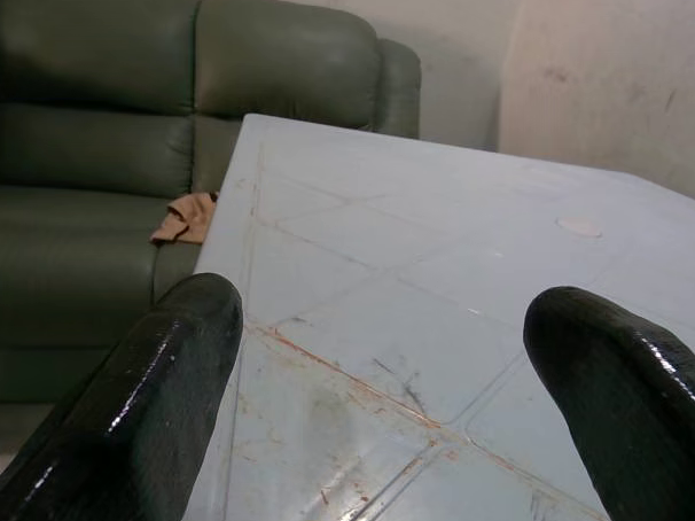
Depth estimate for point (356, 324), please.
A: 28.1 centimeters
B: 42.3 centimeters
A
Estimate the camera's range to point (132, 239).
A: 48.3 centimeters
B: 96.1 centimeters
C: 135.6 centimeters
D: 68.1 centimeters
B
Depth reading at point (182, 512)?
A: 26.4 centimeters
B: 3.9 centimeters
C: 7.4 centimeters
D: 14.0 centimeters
C
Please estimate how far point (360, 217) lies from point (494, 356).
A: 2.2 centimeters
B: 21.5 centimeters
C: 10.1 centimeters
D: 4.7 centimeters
B
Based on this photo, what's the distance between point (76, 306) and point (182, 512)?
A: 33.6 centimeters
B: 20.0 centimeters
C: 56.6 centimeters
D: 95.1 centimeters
D
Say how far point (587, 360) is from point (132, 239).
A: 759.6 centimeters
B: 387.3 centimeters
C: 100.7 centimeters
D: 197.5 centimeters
C
